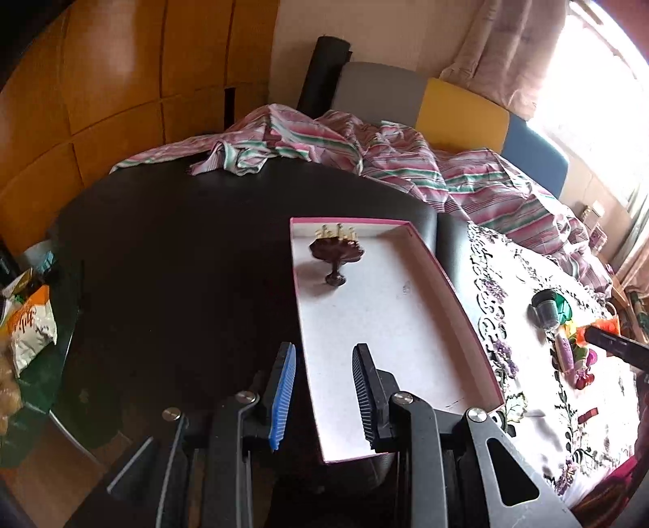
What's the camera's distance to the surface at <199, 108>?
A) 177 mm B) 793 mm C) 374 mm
B)
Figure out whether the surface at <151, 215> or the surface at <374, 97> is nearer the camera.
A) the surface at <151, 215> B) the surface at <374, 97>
A)
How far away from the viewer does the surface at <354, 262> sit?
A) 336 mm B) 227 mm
A)
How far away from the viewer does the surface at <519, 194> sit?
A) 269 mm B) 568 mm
B)
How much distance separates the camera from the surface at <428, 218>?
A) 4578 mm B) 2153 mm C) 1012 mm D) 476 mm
D)
